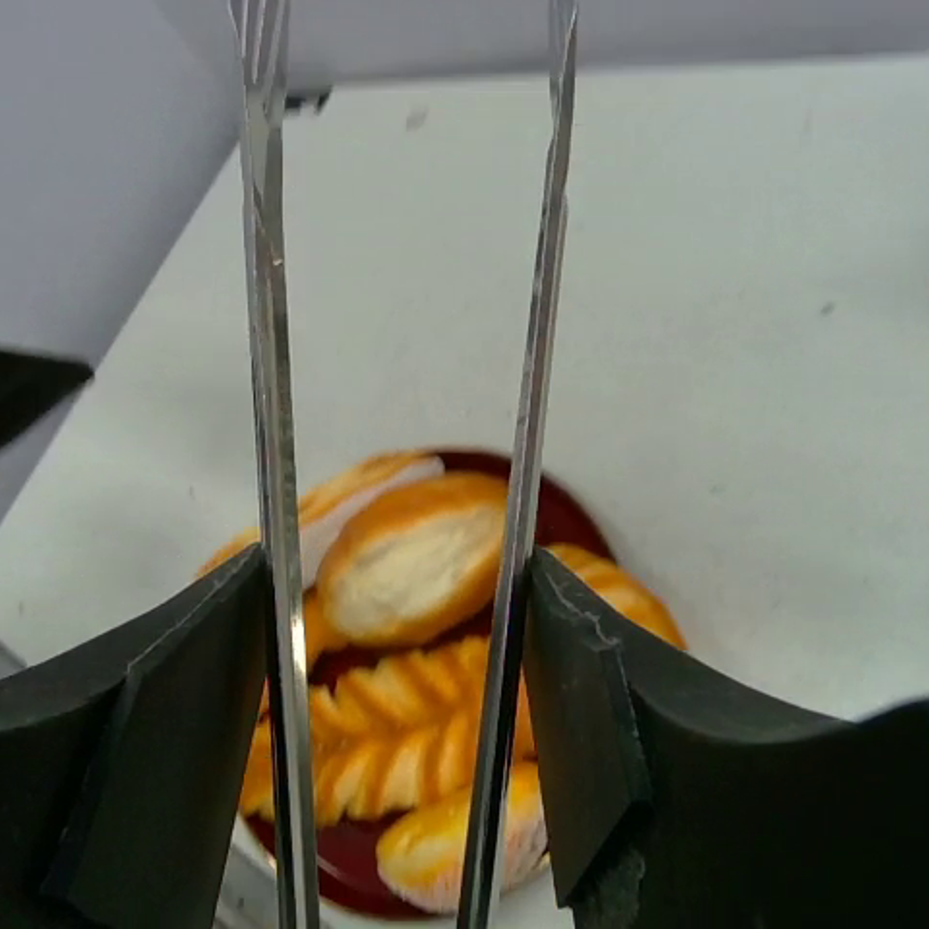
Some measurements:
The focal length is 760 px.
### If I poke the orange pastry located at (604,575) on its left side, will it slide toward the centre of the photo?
No.

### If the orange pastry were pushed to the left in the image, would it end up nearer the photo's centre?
Yes.

